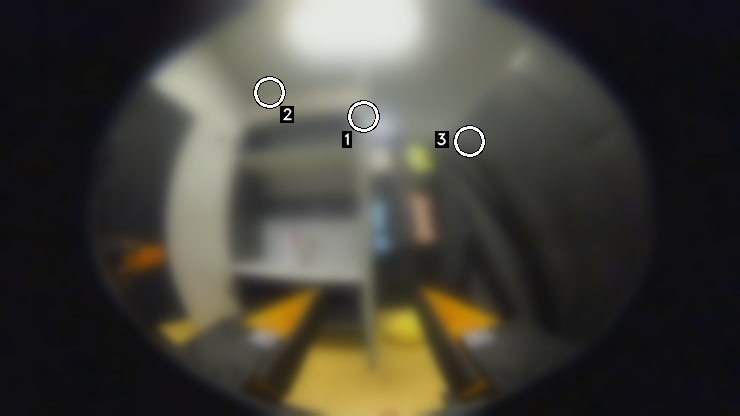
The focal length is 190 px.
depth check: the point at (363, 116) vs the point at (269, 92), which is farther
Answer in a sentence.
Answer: Checking the point at (363, 116) against the point at (269, 92), the farther from the camera turns out to be the point at (269, 92).
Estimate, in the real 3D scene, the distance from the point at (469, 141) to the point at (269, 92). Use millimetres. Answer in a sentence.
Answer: The real-world distance between the point at (469, 141) and the point at (269, 92) is approximately 2820 millimeters.
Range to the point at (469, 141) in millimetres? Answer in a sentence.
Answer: The point at (469, 141) sits 1039 millimeters from the camera.
